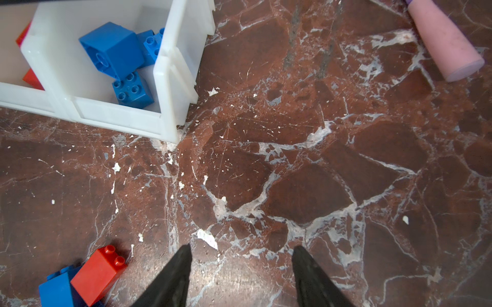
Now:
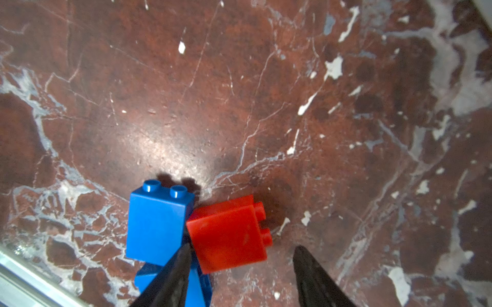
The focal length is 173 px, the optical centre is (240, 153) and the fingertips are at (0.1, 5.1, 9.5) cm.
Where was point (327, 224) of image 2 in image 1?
[151, 233]
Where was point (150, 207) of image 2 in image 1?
[50, 286]
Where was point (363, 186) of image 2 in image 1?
[156, 203]
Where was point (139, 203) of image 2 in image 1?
[44, 288]
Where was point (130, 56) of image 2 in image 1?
[31, 220]
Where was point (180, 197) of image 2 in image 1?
[66, 271]
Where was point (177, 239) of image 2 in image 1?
[69, 299]
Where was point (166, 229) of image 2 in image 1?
[62, 293]
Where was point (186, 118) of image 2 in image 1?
[65, 230]
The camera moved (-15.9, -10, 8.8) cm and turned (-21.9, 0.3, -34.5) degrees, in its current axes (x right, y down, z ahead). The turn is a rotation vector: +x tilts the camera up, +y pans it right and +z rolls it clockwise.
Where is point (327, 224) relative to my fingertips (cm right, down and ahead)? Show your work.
Match in image 1: (151, 233)
Lens distortion: small
Corrected for the turn = (151, 233) rotated by (21.9, -0.3, 34.5) degrees = (144, 105)
Disparity in x = 144 - 327 = -183 px
Pixels from centre = 144 - 240 = -96 px
Depth = (focal length * move right - pixels from centre * move ahead) / disparity = (173 * (-15.9) - (-96) * 8.8) / (-183) = (-2750.7 - (-844.8)) / (-183) = -1905.9 / (-183) = 10.4 cm
Right of the camera ~ 5.2 cm
Down from the camera ~ 4.0 cm
From the fingertips = (right, down, depth) - fingertips = (5.2, 4.0, 10.4) - (0.1, 5.1, 9.5) = (5.1, -1.1, 0.9) cm
Between the fingers? no
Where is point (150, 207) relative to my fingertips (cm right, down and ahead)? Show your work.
Match in image 1: (50, 286)
Lens distortion: small, but non-square pixels can throw off triangulation
Depth by eye ~ 9.4 cm
Right of the camera ~ -4.9 cm
Down from the camera ~ 2.7 cm
From the fingertips = (right, down, depth) - fingertips = (-4.9, 2.7, 9.4) - (0.1, 5.1, 9.5) = (-5.0, -2.4, -0.1) cm
Between the fingers? no
